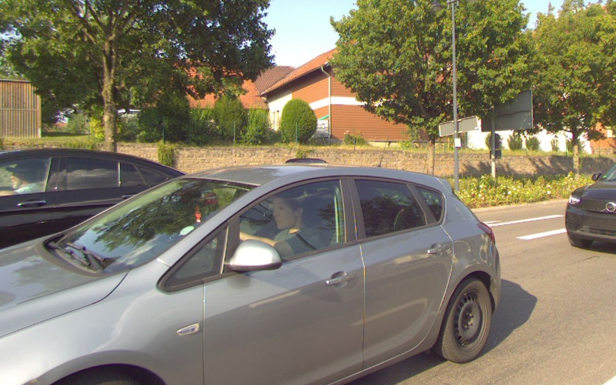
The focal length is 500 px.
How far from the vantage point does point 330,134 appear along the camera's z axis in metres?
30.2

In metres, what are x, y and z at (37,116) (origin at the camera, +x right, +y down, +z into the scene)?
(-12.41, -3.40, 23.37)

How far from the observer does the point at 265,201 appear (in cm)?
280

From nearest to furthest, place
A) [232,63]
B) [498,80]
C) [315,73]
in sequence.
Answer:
[232,63], [498,80], [315,73]

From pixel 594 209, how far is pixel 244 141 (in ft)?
66.8

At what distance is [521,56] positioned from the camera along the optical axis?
52.2 feet

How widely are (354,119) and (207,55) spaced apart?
20.6 metres

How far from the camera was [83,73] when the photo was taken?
1143 cm

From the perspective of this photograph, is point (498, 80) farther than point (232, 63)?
Yes

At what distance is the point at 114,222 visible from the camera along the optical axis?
132 inches

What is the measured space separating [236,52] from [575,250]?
24.3 ft

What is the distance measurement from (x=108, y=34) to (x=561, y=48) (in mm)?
20007

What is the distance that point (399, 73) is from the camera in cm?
1620

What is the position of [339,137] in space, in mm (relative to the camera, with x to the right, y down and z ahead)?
(1967, -3233, 30363)

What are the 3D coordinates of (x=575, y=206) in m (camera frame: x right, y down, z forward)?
(4.40, 0.23, 8.04)

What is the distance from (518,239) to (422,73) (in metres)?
8.71

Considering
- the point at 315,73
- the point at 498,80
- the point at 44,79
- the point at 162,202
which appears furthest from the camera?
the point at 315,73

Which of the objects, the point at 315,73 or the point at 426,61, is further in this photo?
the point at 315,73

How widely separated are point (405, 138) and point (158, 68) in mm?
23983

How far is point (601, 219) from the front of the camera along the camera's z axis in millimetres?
7638

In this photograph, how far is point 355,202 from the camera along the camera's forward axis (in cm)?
317

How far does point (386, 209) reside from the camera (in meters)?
3.91

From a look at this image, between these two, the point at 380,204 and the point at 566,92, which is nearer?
the point at 380,204
